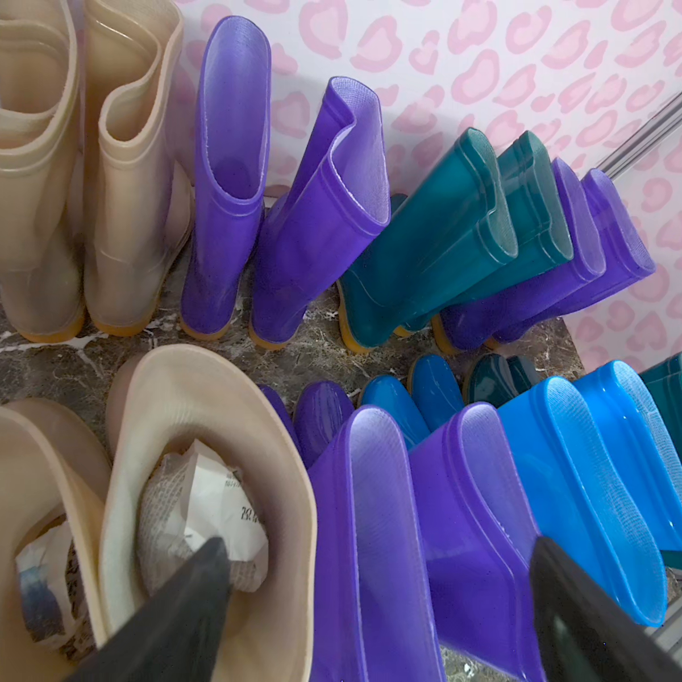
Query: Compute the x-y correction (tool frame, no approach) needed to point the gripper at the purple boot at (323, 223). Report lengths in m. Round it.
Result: 0.04 metres left, then 0.03 metres up.
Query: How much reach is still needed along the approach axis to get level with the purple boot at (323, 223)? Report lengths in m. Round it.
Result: 0.25 metres.
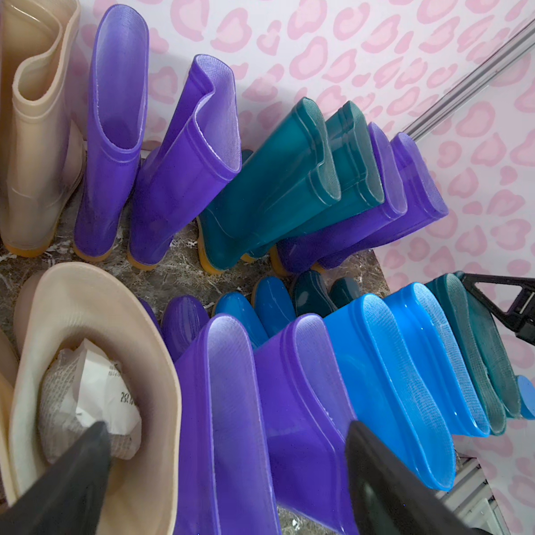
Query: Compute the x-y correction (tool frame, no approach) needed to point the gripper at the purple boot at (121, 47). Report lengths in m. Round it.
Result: 0.09 metres left, then 0.13 metres up.
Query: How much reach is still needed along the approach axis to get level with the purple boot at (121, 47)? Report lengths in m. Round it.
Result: 0.26 metres.
